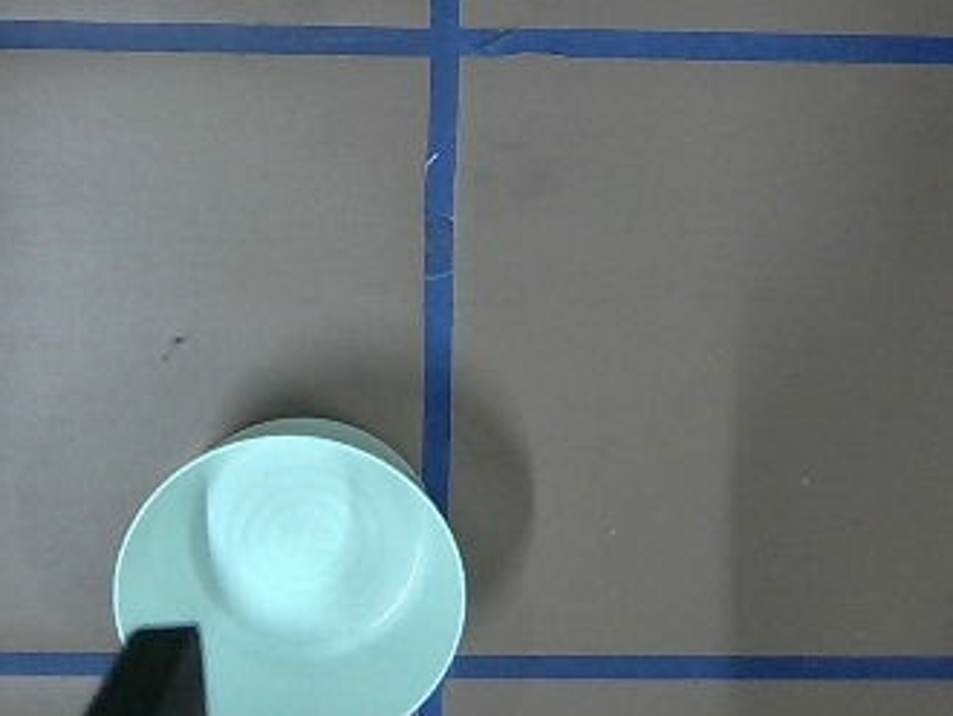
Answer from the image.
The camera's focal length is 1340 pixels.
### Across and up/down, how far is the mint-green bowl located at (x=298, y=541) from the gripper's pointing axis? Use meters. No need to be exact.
Left 0.09m / down 0.12m

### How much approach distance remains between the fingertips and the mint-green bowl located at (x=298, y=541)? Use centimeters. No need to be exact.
About 32cm

